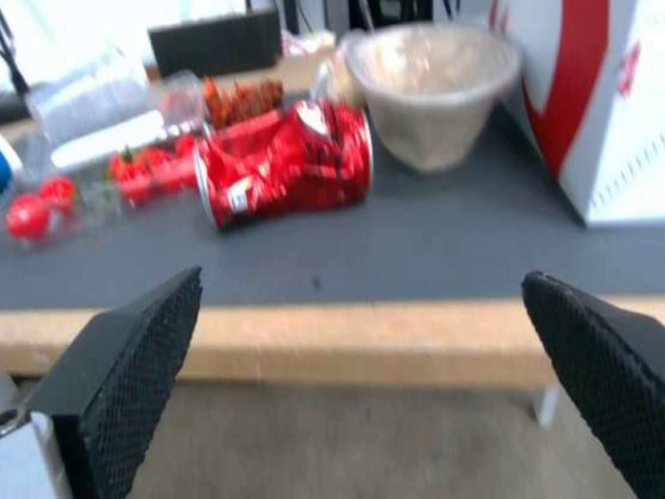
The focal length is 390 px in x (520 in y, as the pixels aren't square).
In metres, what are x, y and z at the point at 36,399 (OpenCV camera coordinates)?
(-0.053, 0.020, 0.068)

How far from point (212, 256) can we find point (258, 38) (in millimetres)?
499

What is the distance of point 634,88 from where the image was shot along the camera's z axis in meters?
0.224

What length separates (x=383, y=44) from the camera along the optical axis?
1.441 ft

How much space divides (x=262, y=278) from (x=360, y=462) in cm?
85.3

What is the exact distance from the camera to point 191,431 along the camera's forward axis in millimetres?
1129

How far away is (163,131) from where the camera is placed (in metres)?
0.432

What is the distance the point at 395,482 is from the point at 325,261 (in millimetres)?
833

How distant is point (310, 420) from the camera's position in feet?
3.653

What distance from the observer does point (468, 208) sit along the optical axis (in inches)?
11.90

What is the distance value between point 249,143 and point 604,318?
10.44 inches

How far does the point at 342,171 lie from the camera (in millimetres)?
306

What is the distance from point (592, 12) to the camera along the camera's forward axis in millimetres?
245

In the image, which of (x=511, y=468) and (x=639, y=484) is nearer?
(x=639, y=484)

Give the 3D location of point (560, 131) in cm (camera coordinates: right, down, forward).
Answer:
(16.7, -6.5, 28.6)

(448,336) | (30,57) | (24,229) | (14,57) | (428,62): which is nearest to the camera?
(448,336)

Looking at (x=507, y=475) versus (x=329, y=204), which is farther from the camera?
(x=507, y=475)

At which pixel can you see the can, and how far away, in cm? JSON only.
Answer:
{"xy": [287, 164], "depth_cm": 30.7}
